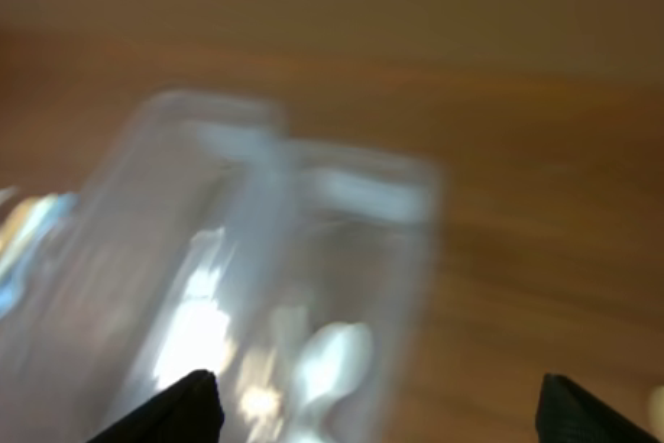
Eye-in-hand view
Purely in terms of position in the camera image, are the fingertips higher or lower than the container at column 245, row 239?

lower

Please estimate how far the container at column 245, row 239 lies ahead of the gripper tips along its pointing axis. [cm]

33.1 centimeters

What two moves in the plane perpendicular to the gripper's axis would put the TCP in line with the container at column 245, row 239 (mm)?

130 millimeters left, then 132 millimeters down

